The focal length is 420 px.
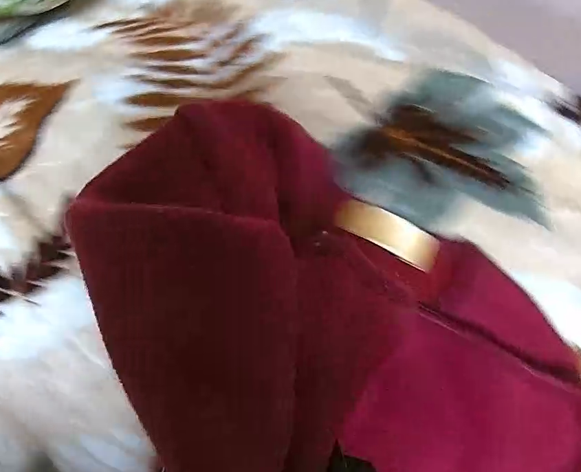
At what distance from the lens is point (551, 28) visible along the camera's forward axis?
0.188 m

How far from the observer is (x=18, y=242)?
23.5cm

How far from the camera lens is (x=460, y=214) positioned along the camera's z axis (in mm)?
243

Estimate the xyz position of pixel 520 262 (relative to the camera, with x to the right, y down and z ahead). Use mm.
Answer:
(141, 11, 233)

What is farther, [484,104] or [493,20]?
[484,104]

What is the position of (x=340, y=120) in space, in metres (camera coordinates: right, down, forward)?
(0.031, -0.073, 0.260)

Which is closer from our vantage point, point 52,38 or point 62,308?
point 62,308

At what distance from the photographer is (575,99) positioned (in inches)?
8.18

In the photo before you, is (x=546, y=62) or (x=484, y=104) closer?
(x=546, y=62)

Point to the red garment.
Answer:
(202, 311)

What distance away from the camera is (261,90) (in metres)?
0.267

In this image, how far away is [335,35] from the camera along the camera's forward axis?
0.809 ft

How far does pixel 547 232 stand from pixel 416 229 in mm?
93

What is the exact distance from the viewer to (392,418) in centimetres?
18.4

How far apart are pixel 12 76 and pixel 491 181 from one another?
0.351 meters

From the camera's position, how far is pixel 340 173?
0.812 feet

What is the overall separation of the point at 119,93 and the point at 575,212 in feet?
1.011

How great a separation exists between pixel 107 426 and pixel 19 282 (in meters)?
0.108
